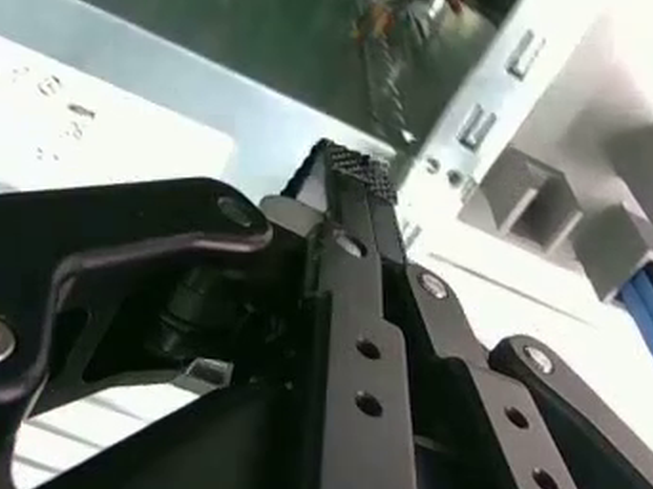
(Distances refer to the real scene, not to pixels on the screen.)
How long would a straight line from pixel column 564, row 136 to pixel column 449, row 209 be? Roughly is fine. 19 centimetres
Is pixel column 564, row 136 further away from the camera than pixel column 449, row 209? Yep
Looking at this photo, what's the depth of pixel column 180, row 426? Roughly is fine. 8 centimetres
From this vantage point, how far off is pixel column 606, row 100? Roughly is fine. 37 centimetres
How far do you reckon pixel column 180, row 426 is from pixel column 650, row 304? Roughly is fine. 33 centimetres
